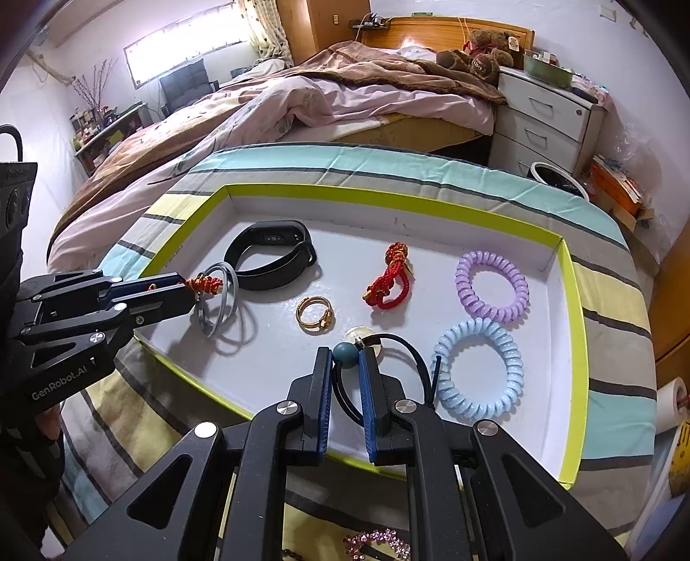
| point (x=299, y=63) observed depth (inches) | 69.9 |
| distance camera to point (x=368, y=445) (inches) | 2.9 |
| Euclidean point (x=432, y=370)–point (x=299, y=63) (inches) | 107.8 |
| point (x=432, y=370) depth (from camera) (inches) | 4.9 |
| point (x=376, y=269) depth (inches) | 6.7 |
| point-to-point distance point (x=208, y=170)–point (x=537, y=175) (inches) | 35.2 |
